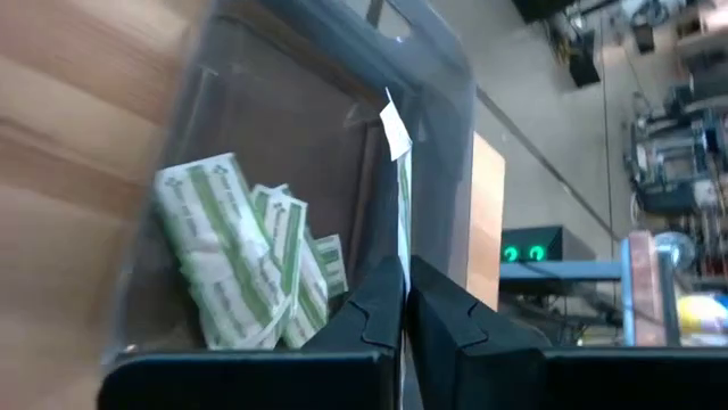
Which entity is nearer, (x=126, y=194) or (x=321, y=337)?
(x=321, y=337)

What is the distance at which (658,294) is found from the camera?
0.956m

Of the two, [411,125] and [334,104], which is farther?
[411,125]

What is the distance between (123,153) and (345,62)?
0.137 metres

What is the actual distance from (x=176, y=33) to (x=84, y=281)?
11.9 centimetres

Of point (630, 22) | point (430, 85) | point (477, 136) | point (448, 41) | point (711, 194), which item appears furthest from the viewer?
point (630, 22)

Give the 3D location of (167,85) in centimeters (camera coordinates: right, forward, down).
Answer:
(-9.5, 17.0, -5.6)

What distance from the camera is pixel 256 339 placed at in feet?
0.532

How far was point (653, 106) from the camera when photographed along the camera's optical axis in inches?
180.61

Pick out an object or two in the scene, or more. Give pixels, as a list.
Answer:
- narrow white packet (403, 185)

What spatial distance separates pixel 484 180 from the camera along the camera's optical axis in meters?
0.366

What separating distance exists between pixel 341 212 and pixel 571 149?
3.605 meters

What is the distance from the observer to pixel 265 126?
0.201m

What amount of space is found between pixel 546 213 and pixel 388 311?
2.889 m

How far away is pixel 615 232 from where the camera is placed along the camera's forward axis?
13.151 feet

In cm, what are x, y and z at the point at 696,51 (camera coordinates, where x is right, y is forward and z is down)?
(385.8, 433.7, -182.8)

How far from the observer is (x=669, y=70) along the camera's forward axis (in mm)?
4556

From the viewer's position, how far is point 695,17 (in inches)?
171.26
